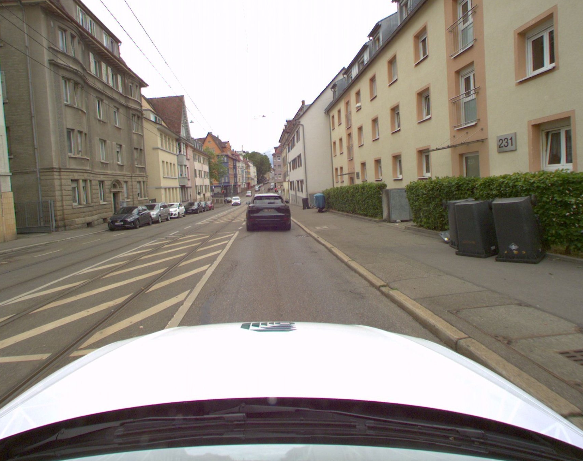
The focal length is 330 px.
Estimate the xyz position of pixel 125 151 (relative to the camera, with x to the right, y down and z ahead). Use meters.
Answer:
(-15.32, -7.14, 28.65)

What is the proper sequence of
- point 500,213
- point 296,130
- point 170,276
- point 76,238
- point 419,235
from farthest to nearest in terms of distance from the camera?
point 296,130 → point 76,238 → point 419,235 → point 170,276 → point 500,213

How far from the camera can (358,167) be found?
25.7 m

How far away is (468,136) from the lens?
1213 centimetres

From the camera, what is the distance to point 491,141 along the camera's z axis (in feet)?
36.2

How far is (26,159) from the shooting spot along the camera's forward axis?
17.9m

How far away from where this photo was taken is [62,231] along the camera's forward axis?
62.3 ft

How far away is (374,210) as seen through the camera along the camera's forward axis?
14.8m

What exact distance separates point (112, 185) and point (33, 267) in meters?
18.8

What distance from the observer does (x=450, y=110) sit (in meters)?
12.9

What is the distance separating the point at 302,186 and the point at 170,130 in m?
18.0

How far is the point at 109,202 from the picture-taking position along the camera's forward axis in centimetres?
2533

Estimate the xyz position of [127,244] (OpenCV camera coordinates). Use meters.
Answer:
(-6.39, 0.53, 12.45)

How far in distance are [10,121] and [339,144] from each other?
24861 millimetres

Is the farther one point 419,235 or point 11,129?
point 11,129

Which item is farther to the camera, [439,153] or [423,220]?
[439,153]

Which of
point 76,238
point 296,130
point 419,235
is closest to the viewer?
point 419,235

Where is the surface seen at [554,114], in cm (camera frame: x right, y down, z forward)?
(656, -290, 866)

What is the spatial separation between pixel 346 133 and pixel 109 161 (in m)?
19.9

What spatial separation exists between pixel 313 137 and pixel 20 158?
25524 millimetres

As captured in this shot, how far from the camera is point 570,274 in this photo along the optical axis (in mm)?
4813

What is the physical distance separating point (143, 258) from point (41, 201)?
46.7 ft

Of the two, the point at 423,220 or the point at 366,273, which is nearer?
the point at 366,273
